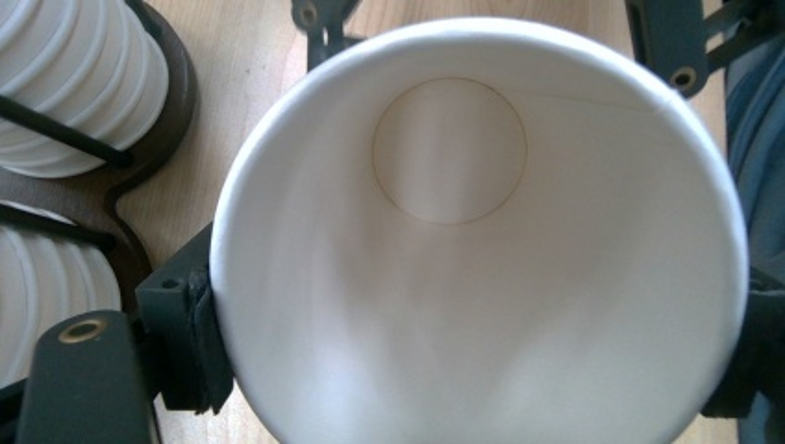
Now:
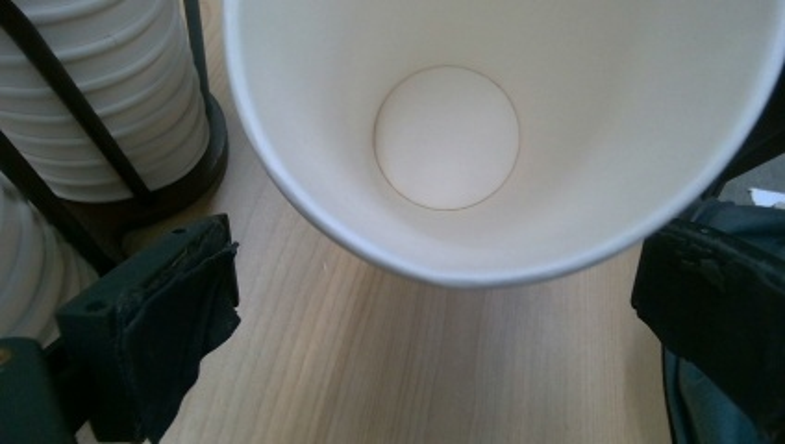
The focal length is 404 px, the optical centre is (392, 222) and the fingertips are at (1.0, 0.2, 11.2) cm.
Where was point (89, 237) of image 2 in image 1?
[79, 226]
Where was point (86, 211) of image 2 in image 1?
[67, 186]
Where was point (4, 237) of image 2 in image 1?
out of view
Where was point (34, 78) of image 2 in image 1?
out of view
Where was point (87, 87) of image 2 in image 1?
out of view
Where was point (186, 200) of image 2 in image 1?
[165, 149]
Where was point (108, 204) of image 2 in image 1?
[85, 174]
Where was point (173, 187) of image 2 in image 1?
[147, 138]
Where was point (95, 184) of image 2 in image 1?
[60, 159]
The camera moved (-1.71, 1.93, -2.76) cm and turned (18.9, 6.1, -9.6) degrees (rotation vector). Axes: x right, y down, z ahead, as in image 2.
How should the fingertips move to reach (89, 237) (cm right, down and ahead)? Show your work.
In image 1: (79, 226)
Lens distortion: small
With the camera's turn undone = (79, 226) rotated by (-18.9, -6.1, 9.6) degrees = (-19, 306)
Disparity in x = -19 - 89 = -108 px
Pixels from centre = -19 - 392 = -411 px
Depth = (focal length * move right - pixels from centre * move ahead) / disparity = (404 * (-1.71) - (-411) * (-2.76)) / (-108) = (-690.84 - 1134.36) / (-108) = -1825.2 / (-108) = 16.9 cm
Right of the camera = (x - centre x) * depth / focal length = (89 - 392) * 16.9 / 404 = -12.7 cm
Down from the camera = (y - centre y) * depth / focal length = (237 - 222) * 16.9 / 404 = 0.6 cm
From the fingertips = (right, down, depth) - fingertips = (-12.7, 0.6, 16.9) - (1.0, 0.2, 11.2) = (-13.7, 0.4, 5.7) cm
Between the fingers? no
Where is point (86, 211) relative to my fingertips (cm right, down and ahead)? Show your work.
In image 1: (67, 186)
Lens distortion: small
With the camera's turn undone = (67, 186) rotated by (-18.9, -6.1, 9.6) degrees = (-11, 260)
Disparity in x = -11 - 86 = -97 px
Pixels from centre = -11 - 392 = -403 px
Depth = (focal length * move right - pixels from centre * move ahead) / disparity = (404 * (-1.71) - (-403) * (-2.76)) / (-97) = (-690.84 - 1112.28) / (-97) = -1803.12 / (-97) = 18.6 cm
Right of the camera: about -14.3 cm
Down from the camera: about -0.5 cm
From the fingertips = (right, down, depth) - fingertips = (-14.3, -0.5, 18.6) - (1.0, 0.2, 11.2) = (-15.3, -0.7, 7.4) cm
Between the fingers? no
